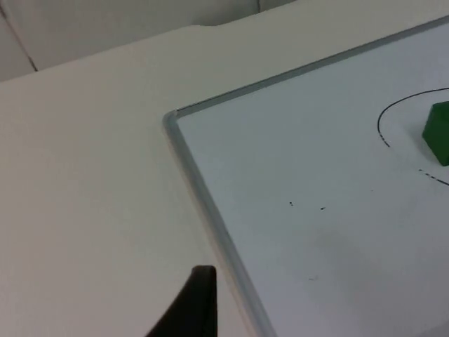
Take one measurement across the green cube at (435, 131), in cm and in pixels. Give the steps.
True span: about 5.7 cm
Opposite edges: (435, 104), (435, 155)
Span in pixels = 155 - 104 = 51 px
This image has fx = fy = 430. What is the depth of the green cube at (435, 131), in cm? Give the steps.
Depth = focal length * true span / span in pixels = 430 * 5.7 / 51 = 48.1 cm
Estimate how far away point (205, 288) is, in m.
0.102
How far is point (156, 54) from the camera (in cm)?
68.0
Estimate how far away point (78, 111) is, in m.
0.607
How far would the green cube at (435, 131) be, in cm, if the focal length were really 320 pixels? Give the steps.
Depth = focal length * true span / span in pixels = 320 * 5.7 / 51 = 35.8 cm
